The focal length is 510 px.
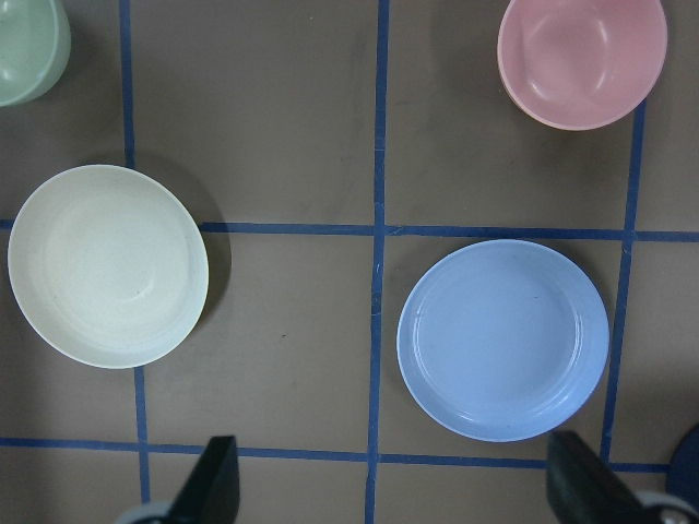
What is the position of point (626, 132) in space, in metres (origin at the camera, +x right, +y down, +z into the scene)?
(0.255, -0.120, 0.471)

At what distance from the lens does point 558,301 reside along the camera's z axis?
1.626 feet

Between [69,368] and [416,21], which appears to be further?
[69,368]

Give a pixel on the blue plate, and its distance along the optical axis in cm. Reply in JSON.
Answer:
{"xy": [502, 340], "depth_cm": 50.5}

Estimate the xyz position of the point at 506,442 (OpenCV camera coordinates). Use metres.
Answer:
(0.160, 0.187, 0.525)

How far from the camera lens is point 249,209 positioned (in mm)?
499

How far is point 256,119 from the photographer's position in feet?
1.595

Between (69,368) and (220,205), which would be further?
(69,368)

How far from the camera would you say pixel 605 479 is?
0.385ft

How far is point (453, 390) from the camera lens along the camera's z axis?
1.680 ft

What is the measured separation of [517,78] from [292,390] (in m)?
0.369

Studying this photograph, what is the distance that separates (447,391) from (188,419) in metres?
0.273

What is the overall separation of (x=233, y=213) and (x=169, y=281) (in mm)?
93

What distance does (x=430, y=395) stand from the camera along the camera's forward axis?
0.505m

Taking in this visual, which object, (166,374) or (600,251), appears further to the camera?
(166,374)

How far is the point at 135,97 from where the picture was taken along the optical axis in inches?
19.23

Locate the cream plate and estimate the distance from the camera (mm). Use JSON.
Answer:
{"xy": [107, 264], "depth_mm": 508}

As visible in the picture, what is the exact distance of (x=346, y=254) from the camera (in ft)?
1.648

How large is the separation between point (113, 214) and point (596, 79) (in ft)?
1.542
